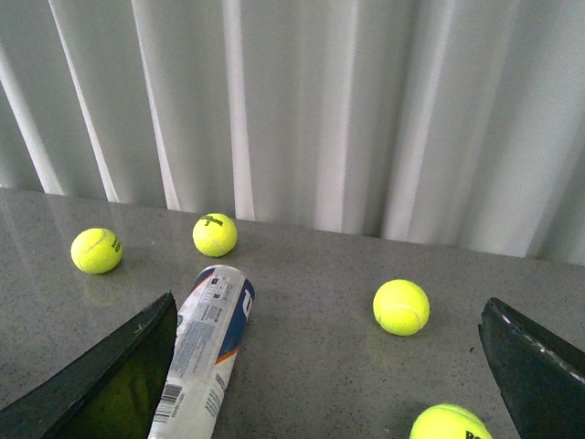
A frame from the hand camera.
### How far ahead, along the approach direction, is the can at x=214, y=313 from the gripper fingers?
Around 21.3 cm

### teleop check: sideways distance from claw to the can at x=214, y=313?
9.3 cm left

